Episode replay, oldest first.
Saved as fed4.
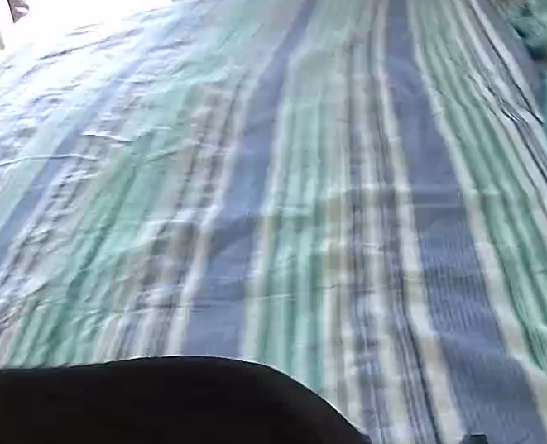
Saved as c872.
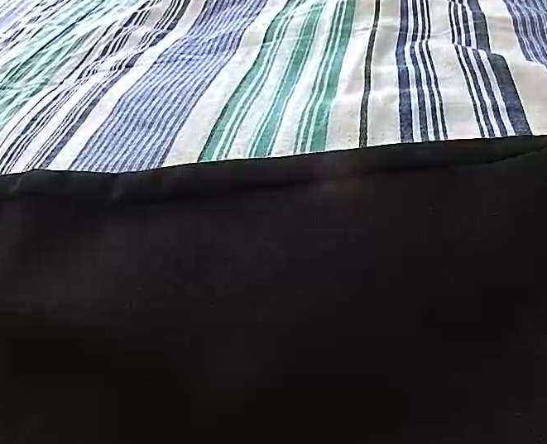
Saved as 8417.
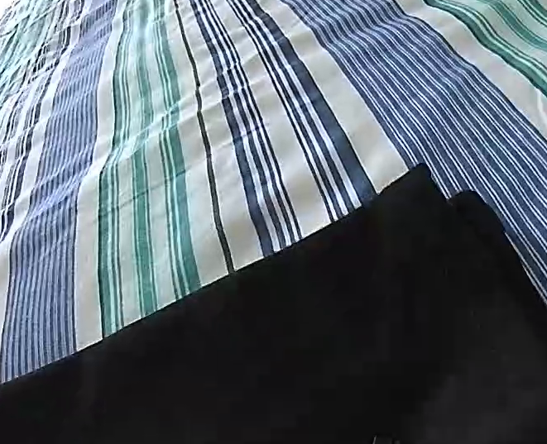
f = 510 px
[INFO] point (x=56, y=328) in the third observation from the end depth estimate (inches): 17.5
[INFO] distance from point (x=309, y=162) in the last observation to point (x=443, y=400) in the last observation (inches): 4.8
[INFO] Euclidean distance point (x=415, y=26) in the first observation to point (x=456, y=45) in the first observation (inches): 5.7
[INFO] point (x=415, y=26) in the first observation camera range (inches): 35.9
